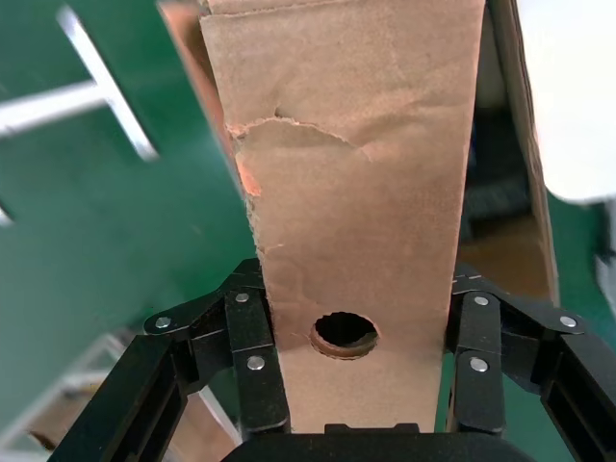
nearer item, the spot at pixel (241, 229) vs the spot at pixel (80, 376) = the spot at pixel (241, 229)
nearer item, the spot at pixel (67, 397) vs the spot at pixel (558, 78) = the spot at pixel (558, 78)
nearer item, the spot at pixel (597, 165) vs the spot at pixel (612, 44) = the spot at pixel (612, 44)
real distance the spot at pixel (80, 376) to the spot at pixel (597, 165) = 74.4 in
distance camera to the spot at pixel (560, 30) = 17.6 in
